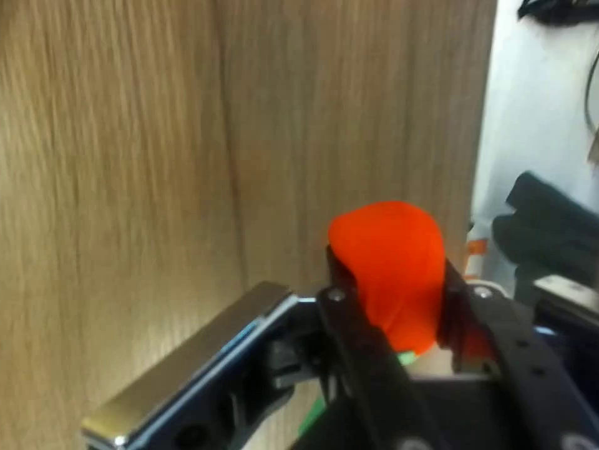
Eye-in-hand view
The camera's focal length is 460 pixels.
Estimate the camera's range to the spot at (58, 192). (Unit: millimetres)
191 millimetres.
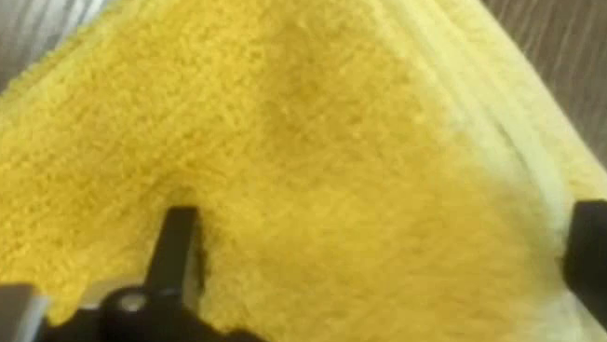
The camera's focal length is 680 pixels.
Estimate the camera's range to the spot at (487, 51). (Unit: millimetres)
160 millimetres.
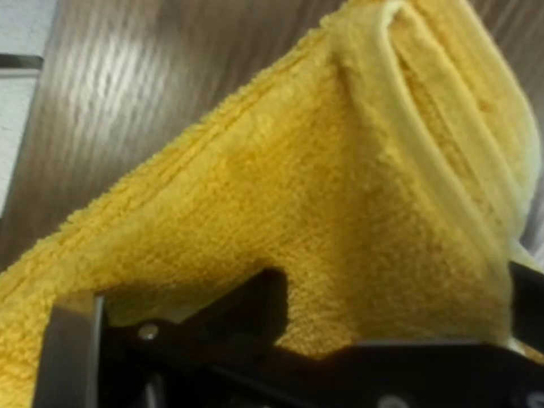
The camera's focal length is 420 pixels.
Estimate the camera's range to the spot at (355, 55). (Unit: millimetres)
113 millimetres.
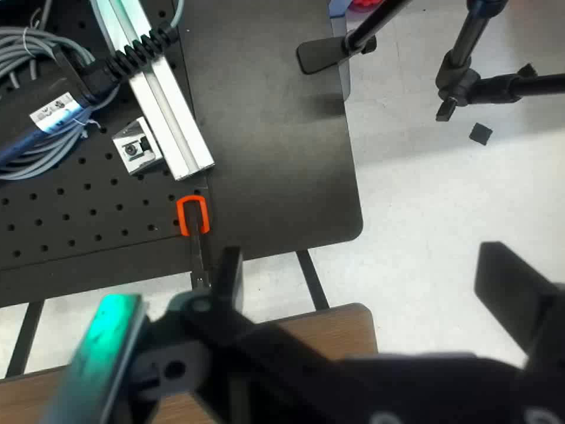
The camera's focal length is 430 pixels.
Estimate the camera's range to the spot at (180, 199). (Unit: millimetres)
420 millimetres.
